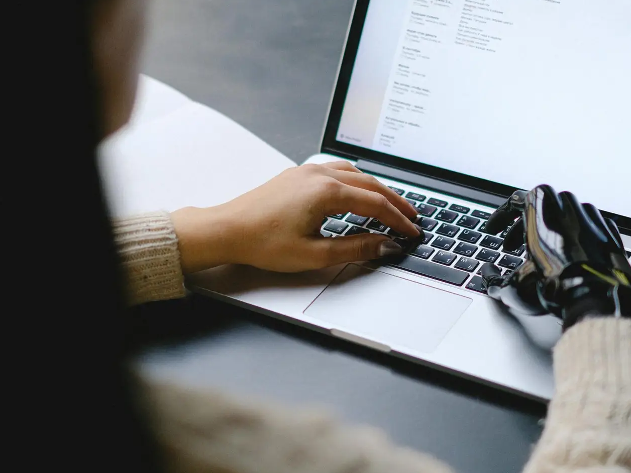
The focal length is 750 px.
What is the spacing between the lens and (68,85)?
0.23 m

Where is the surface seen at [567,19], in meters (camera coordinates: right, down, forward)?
(0.27, -0.23, 0.79)

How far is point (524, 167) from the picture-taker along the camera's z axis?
82cm

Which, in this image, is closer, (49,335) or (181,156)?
(49,335)

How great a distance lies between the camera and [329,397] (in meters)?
0.63

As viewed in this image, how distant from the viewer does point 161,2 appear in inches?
50.4

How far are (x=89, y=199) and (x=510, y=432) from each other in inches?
17.5

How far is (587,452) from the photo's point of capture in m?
0.48

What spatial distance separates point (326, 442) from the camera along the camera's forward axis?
353 millimetres

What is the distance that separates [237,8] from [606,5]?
2.21 feet

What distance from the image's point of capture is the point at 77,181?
244 mm

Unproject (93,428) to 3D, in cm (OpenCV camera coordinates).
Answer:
(-8, 7, 28)

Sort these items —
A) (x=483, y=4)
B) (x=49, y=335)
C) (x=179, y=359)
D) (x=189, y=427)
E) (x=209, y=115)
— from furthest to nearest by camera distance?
1. (x=209, y=115)
2. (x=483, y=4)
3. (x=179, y=359)
4. (x=189, y=427)
5. (x=49, y=335)

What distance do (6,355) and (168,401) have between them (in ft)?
0.29

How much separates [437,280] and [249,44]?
2.03 feet

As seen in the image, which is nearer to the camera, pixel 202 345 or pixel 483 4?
pixel 202 345

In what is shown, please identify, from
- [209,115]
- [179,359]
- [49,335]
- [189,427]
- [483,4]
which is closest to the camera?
[49,335]

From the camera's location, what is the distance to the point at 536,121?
81 cm

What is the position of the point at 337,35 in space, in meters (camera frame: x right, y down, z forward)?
(0.04, -0.32, 1.20)

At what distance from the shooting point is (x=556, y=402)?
0.53m

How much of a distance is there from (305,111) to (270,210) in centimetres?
34

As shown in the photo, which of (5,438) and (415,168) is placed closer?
(5,438)

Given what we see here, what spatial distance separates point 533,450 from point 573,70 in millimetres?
424
